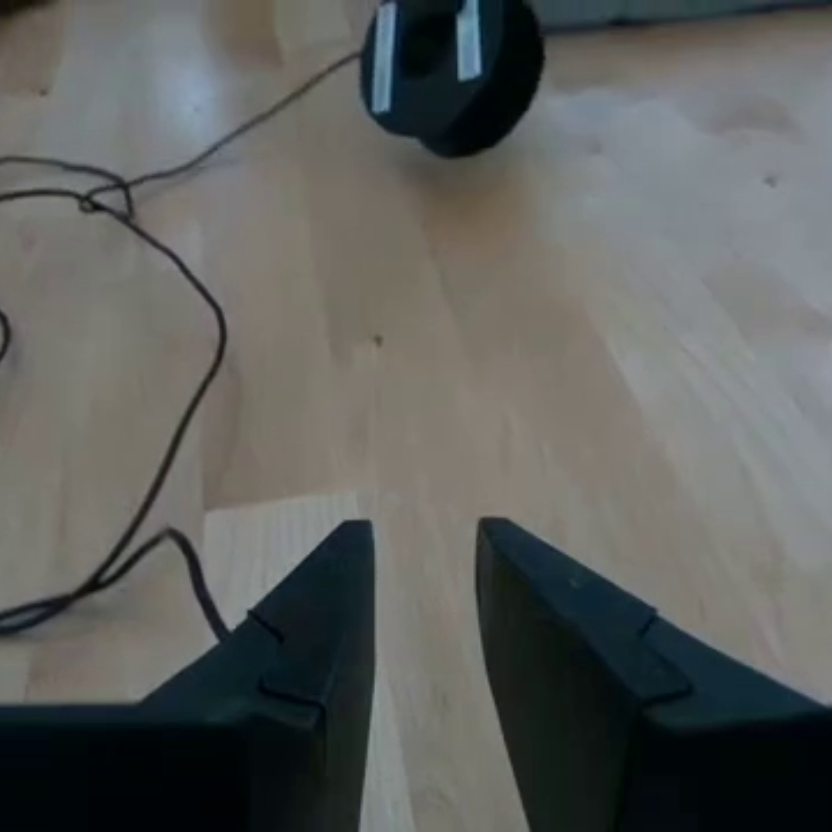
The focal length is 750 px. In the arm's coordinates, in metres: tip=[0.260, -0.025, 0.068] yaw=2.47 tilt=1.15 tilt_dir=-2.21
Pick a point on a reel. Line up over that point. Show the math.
Reel: pixel (451, 49)
Where the gripper would land: (427, 748)
Error right in the picture: about 0.029 m
Error up in the picture: about 0.258 m
Picture right, in the arm's axes = (cos(yaw), sin(yaw)) = (cos(2.47), sin(2.47)) = (-0.783, 0.622)
Picture up, in the arm's axes = (-sin(yaw), cos(yaw)) = (-0.622, -0.783)
Move = error right * picture right + error up * picture up = 0.029 * (-0.783, 0.622) + 0.258 * (-0.622, -0.783) = (-0.183, -0.184) m
Goal = tip + move = (0.260, -0.025) + (-0.183, -0.184) = (0.077, -0.209) m
Distance to move = sqrt((-0.183)^2 + (-0.184)^2) = 0.260 m
Lined up before the move (within 0.02 m)? 0.260 >= 0.02, so no
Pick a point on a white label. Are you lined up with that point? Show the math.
White label: pixel (384, 45)
Where the gripper would land: (427, 748)
Error right in the picture: about 0.001 m
Error up in the picture: about 0.272 m
Picture right, in the arm's axes = (cos(yaw), sin(yaw)) = (cos(2.47), sin(2.47)) = (-0.783, 0.622)
Picture up, in the arm's axes = (-sin(yaw), cos(yaw)) = (-0.622, -0.783)
Move = error right * picture right + error up * picture up = 0.001 * (-0.783, 0.622) + 0.272 * (-0.622, -0.783) = (-0.170, -0.212) m
Goal = tip + move = (0.260, -0.025) + (-0.170, -0.212) = (0.090, -0.237) m
Distance to move = sqrt((-0.170)^2 + (-0.212)^2) = 0.272 m
Lined up (within 0.02 m)? 0.272 >= 0.02, so no
